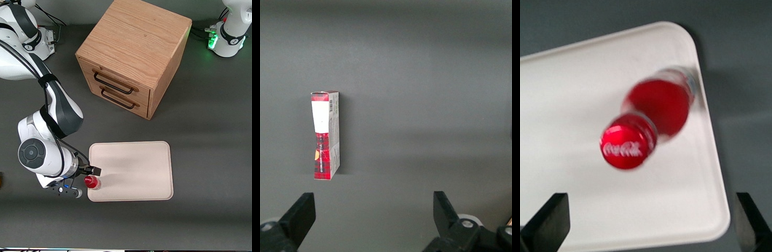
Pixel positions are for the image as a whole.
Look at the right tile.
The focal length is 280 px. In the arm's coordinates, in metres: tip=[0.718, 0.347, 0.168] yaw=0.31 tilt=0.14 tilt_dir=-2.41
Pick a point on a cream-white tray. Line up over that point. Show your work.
Cream-white tray: pixel (524, 145)
Going straight down, the gripper lands at: (677, 120)
Gap right in the image ≈ -0.196 m
Gap up in the image ≈ -0.035 m
Image right, in the arm's axes = (cos(yaw), sin(yaw)) = (cos(0.31), sin(0.31)) = (0.952, 0.305)
Image up, in the arm's axes = (-sin(yaw), cos(yaw)) = (-0.305, 0.952)
Move = gap right × image right + gap up × image up = -0.196 × (0.952, 0.305) + (-0.035) × (-0.305, 0.952) = (-0.176, -0.093) m
New position = tip + move = (0.718, 0.347) + (-0.176, -0.093) = (0.542, 0.254) m
Distance to move = √((-0.176)² + (-0.093)²) = 0.199 m
Lined up to begin with (within 0.02 m)? 0.199 ≥ 0.02, so no
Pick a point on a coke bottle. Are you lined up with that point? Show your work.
Coke bottle: pixel (648, 120)
Going straight down, the gripper lands at: (677, 120)
Gap right in the image ≈ 0.000 m
Gap up in the image ≈ 0.043 m
Image right, in the arm's axes = (cos(yaw), sin(yaw)) = (cos(0.31), sin(0.31)) = (0.952, 0.305)
Image up, in the arm's axes = (-sin(yaw), cos(yaw)) = (-0.305, 0.952)
Move = gap right × image right + gap up × image up = 0.000 × (0.952, 0.305) + 0.043 × (-0.305, 0.952) = (-0.013, 0.041) m
New position = tip + move = (0.718, 0.347) + (-0.013, 0.041) = (0.705, 0.388) m
Distance to move = √((-0.013)² + 0.041²) = 0.043 m
Lined up (within 0.02 m)? 0.043 ≥ 0.02, so no
